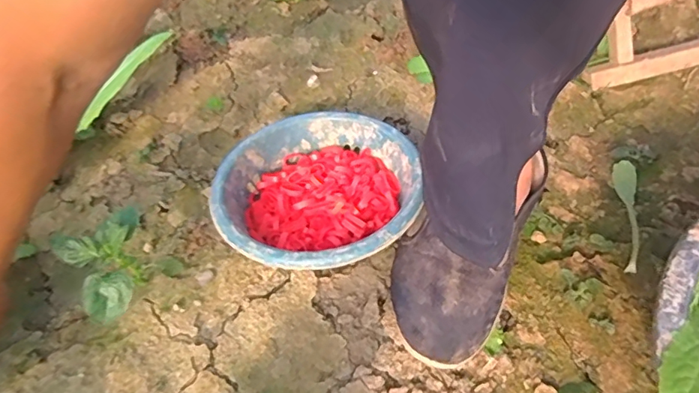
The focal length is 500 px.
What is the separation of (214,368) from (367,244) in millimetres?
168

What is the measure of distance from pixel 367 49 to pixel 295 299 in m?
0.36

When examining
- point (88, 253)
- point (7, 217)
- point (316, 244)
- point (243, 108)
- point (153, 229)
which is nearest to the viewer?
point (7, 217)

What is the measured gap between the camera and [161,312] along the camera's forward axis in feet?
1.53

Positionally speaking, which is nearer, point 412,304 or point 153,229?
point 412,304

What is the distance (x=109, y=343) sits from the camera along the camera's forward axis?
1.502 feet

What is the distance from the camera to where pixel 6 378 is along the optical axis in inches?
17.59

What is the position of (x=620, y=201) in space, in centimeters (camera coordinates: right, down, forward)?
(28.4, 0.5, 51.1)

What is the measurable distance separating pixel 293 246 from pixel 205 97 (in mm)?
261

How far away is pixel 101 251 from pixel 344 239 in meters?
0.20

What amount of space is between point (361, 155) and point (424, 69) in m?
0.17

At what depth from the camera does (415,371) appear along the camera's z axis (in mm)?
412

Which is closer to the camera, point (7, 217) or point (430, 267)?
point (7, 217)

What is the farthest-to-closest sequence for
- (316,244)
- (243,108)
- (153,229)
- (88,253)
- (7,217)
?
(243,108)
(153,229)
(316,244)
(88,253)
(7,217)

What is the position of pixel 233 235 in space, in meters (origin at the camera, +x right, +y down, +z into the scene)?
(-0.101, 0.034, 0.435)

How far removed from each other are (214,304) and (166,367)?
65 millimetres

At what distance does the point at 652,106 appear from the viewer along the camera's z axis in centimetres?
58.2

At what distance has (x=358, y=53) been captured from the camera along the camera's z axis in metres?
0.65

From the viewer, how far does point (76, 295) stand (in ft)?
1.65

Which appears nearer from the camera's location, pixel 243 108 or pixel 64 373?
pixel 64 373

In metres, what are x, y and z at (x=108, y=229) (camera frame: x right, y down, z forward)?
(-0.196, 0.026, 0.409)

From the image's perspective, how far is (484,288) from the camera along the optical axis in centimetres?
40.8

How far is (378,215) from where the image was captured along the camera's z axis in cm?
48.0
